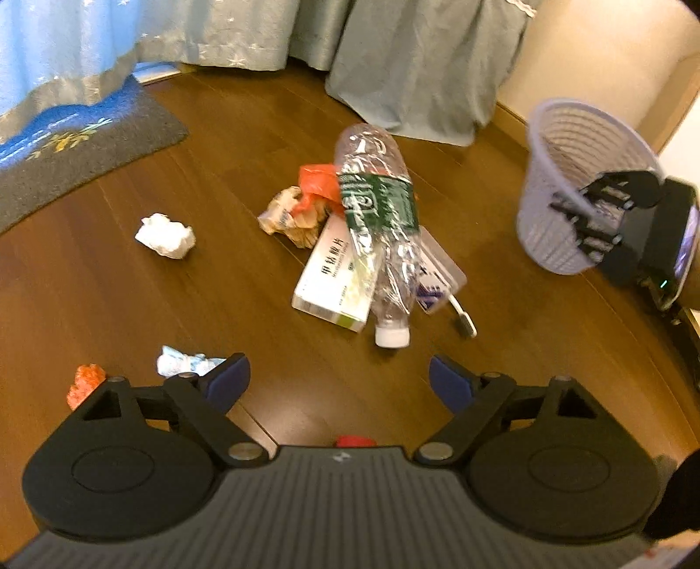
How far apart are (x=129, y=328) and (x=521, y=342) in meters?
0.44

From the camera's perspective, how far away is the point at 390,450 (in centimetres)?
6.2

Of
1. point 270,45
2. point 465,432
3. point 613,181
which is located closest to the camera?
point 465,432

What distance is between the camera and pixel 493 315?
0.38 meters

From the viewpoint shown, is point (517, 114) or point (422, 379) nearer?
point (422, 379)

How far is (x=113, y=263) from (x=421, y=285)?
330 millimetres

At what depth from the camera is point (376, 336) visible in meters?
0.30

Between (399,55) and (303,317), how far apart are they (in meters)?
0.50

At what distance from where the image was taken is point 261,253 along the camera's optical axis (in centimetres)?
33.8

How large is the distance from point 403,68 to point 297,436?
59.4cm

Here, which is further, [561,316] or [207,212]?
[561,316]

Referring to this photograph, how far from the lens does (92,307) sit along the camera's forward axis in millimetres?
247

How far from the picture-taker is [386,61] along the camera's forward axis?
51.2 cm

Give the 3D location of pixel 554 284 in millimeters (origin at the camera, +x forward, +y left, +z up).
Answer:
(457, -351, -9)

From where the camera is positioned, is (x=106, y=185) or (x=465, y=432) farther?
(x=106, y=185)

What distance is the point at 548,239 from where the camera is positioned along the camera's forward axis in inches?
15.19

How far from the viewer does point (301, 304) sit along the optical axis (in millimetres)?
300

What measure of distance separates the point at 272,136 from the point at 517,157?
0.64 metres

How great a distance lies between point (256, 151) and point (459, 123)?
431 millimetres

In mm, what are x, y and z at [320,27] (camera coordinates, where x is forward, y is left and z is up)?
(557, 50, 551)

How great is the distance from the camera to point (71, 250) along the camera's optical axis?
0.27 metres

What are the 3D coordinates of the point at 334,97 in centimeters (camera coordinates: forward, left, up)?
(61.9, 1.8, 38.7)

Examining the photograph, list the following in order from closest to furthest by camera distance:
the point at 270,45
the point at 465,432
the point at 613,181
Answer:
the point at 465,432
the point at 613,181
the point at 270,45
